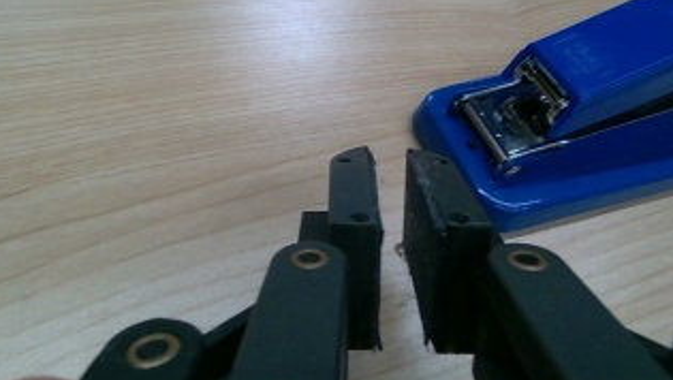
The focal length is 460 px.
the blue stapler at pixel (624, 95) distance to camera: 11.5 cm.
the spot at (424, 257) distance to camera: 7.1 cm.
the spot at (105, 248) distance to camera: 11.4 cm.
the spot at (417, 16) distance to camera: 18.4 cm.
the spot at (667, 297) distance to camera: 12.2 cm.
